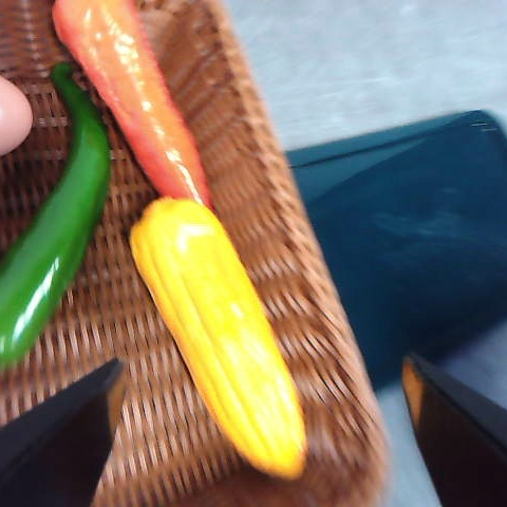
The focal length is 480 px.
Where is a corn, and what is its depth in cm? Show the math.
Pixel: (188, 263)
Opposite edges: (157, 201), (294, 477)
Span in pixels = sqrt((294 - 157)**2 + (477 - 201)**2) = 308 px
True span ~ 14.5 cm
Distance from the camera = focal length * true span / span in pixels = 480 * 14.5 / 308 = 22.6 cm
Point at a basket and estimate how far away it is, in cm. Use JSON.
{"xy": [171, 458], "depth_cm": 23.4}
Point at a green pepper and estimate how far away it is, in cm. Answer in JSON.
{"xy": [2, 319], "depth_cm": 19.9}
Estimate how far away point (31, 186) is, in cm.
25.0
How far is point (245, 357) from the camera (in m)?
0.218
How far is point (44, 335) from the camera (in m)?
0.230
